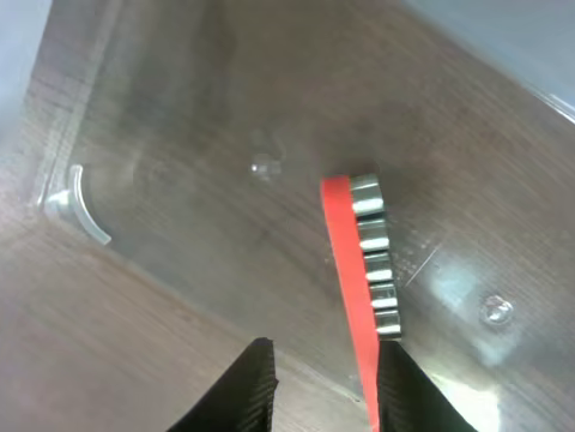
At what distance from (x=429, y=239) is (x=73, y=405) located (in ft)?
0.722

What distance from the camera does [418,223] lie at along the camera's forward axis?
0.162 m

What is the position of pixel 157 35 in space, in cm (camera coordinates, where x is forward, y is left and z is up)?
(16.3, 5.3, 7.4)

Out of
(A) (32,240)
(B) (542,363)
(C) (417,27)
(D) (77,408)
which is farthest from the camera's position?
(D) (77,408)

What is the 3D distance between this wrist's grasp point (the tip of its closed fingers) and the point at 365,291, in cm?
6.2

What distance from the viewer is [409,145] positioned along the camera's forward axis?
154 mm

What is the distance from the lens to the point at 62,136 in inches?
7.27

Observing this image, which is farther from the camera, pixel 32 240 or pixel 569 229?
pixel 32 240

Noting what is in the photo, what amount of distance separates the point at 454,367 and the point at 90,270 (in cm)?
18.5

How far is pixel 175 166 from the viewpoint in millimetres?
177

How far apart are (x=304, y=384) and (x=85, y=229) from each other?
0.132 m

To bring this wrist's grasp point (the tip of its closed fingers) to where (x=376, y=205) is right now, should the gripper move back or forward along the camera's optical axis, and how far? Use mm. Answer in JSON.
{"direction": "forward", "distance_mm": 48}

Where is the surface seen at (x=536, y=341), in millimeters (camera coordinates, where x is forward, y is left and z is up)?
(165, -112, -57)

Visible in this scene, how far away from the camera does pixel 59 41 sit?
0.565 feet

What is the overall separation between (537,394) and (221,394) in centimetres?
17.5

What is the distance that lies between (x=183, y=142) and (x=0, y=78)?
0.065m

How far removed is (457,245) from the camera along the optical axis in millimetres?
161

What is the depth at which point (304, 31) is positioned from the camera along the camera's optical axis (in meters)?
0.150

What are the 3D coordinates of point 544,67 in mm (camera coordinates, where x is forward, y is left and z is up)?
(135, -96, 55)

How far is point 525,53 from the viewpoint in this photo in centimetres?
13.5

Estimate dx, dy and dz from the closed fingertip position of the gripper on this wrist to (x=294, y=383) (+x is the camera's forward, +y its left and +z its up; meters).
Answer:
(0.104, 0.004, -0.051)

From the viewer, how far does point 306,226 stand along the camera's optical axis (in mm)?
173

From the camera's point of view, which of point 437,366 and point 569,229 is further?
point 437,366

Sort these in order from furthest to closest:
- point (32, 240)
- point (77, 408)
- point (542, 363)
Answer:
point (77, 408) → point (32, 240) → point (542, 363)

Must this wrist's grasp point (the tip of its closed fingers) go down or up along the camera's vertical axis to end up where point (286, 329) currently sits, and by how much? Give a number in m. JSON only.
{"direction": "down", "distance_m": 0.021}

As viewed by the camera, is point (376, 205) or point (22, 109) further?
point (22, 109)

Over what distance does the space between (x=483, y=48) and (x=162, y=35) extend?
0.127 metres
